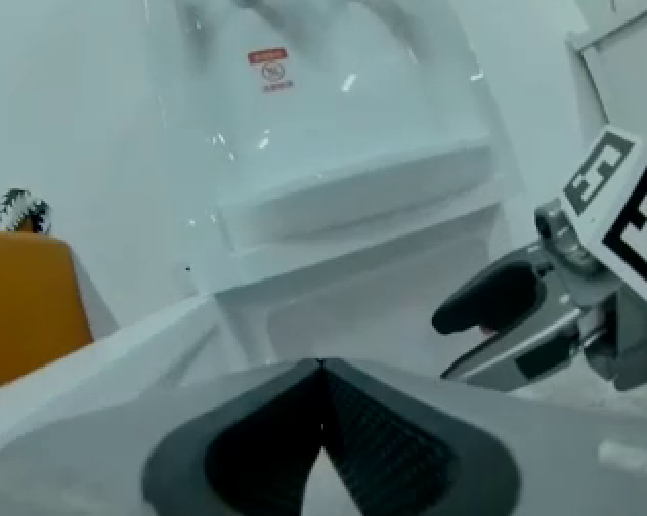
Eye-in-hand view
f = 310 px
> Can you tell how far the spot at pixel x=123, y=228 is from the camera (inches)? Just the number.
20.9
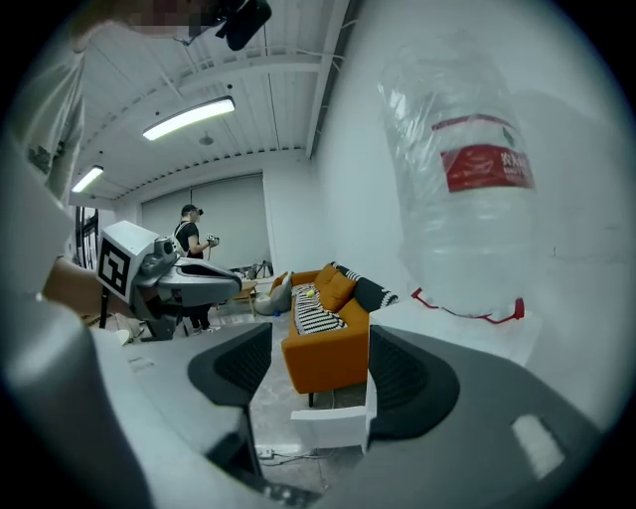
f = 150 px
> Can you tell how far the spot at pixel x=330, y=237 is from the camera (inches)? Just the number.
93.6
